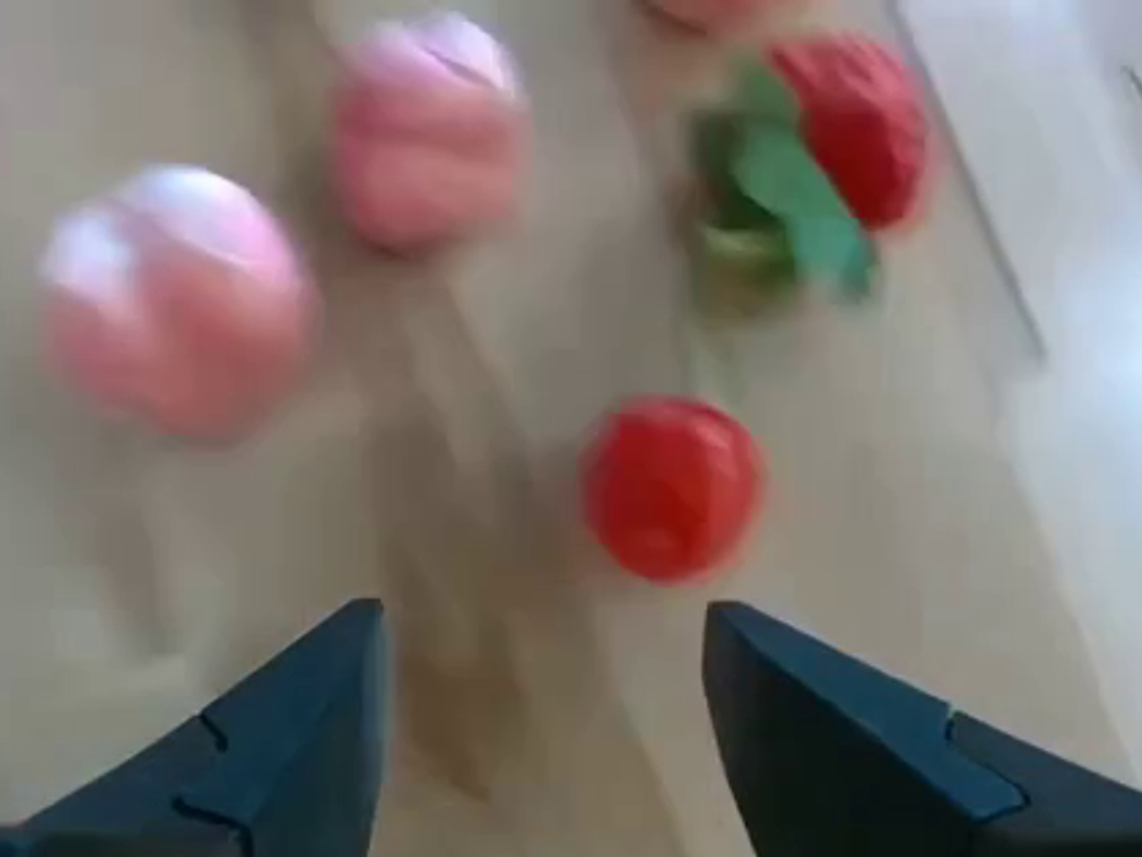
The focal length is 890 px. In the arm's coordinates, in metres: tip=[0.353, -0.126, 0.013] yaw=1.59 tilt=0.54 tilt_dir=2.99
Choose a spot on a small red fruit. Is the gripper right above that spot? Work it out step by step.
Small red fruit: pixel (670, 488)
Going straight down, the gripper lands at: (543, 636)
Offset right in the picture: about 0.014 m
Offset up in the picture: about 0.019 m
Picture right, in the arm's axes = (cos(yaw), sin(yaw)) = (cos(1.59), sin(1.59)) = (-0.019, 1.000)
Picture up, in the arm's axes = (-sin(yaw), cos(yaw)) = (-1.000, -0.019)
Move = offset right * picture right + offset up * picture up = 0.014 * (-0.019, 1.000) + 0.019 * (-1.000, -0.019) = (-0.019, 0.014) m
New position = tip + move = (0.353, -0.126) + (-0.019, 0.014) = (0.334, -0.112) m
Distance to move = sqrt((-0.019)^2 + 0.014^2) = 0.024 m
Lined up (within 0.02 m)? 0.024 >= 0.02, so no
